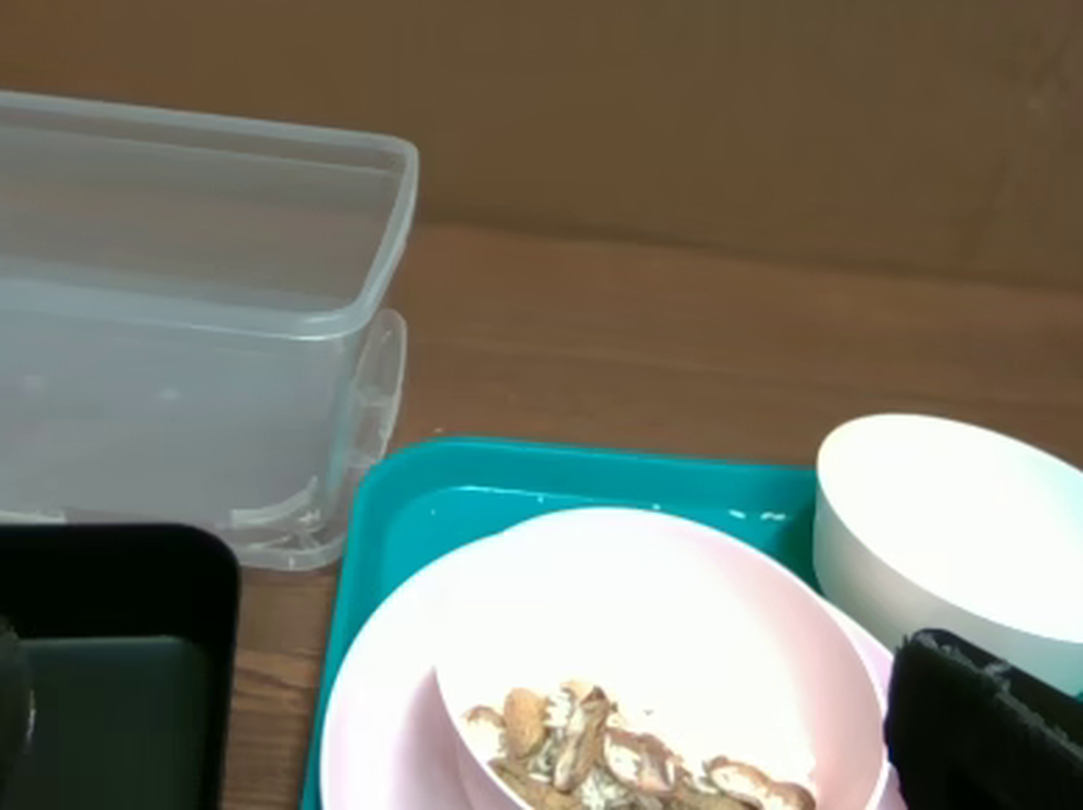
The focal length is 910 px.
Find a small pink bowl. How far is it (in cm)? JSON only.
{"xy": [616, 597], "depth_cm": 30.9}
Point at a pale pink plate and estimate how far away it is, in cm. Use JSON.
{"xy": [393, 797], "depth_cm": 24.1}
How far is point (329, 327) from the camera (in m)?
0.28
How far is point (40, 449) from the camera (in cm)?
31.3
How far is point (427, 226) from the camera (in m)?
0.61
